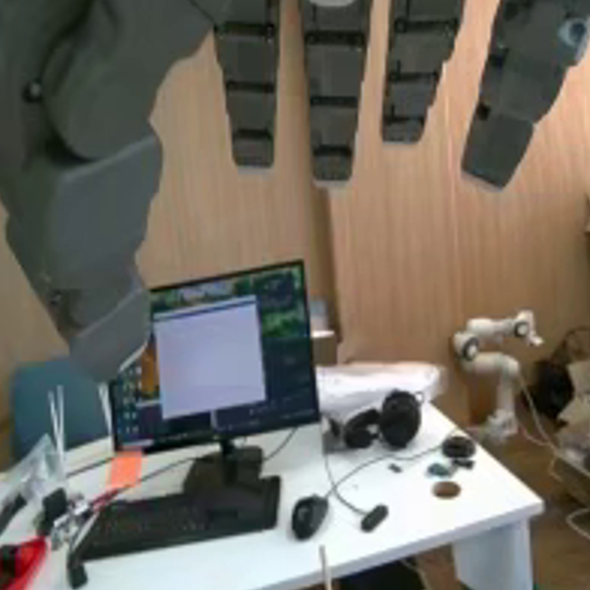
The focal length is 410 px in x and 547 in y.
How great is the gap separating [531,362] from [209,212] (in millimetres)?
2424

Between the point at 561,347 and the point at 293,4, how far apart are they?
265.7 cm

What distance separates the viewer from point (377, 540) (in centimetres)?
78.5

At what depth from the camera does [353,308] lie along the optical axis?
264.9cm

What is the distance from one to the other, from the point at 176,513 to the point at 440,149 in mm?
2408

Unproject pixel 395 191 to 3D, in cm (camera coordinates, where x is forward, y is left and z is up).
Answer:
(265.8, -65.9, 51.1)

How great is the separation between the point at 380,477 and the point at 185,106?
7.543 ft

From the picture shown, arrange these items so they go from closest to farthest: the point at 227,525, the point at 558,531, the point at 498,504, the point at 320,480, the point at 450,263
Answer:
the point at 498,504 < the point at 227,525 < the point at 320,480 < the point at 558,531 < the point at 450,263

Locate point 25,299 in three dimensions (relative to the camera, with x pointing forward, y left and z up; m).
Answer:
(2.658, 1.692, -0.021)

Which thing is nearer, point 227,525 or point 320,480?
point 227,525

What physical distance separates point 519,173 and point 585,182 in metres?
0.55

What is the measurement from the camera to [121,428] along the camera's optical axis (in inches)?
44.03

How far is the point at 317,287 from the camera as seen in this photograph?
2810 millimetres

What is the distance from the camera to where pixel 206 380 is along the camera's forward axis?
1109 mm

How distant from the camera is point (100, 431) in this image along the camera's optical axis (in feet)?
8.08

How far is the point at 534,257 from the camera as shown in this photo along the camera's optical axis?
2.91m

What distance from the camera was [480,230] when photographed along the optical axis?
2826 mm

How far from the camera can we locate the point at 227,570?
792mm

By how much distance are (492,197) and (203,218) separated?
1994 millimetres

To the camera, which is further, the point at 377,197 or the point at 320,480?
the point at 377,197

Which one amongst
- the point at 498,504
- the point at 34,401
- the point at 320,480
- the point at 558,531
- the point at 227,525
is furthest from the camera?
the point at 34,401

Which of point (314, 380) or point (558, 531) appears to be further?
point (558, 531)

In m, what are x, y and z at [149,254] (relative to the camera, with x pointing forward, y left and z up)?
(2.699, 0.938, 0.198)
